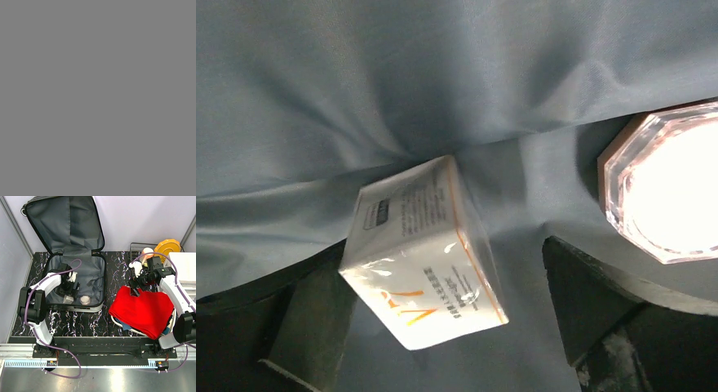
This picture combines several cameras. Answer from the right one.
### Is the gripper's aim off the octagonal jar at <665, 188> by no more than 5cm?
[a] Yes [b] No
[b] No

### Sideways, where's the box at <425, 261> compared to the fingertips (cm)?
0.8cm to the left

### What's the depth to the octagonal jar at <665, 188>?
[a] 12.5cm [b] 6.0cm
[a] 12.5cm

